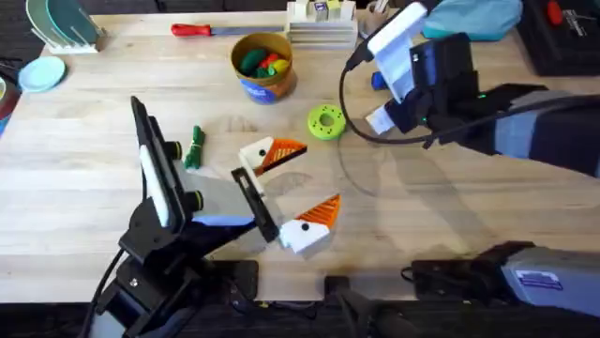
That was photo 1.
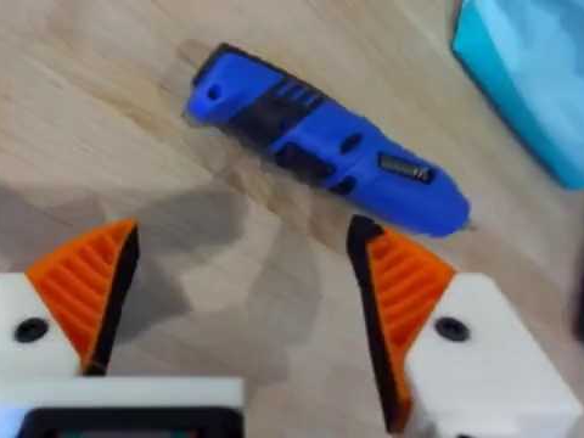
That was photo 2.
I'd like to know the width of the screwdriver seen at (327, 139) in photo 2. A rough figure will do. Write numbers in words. Five centimetres.
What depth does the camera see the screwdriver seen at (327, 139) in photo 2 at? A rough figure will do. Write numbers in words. Twenty-three centimetres.
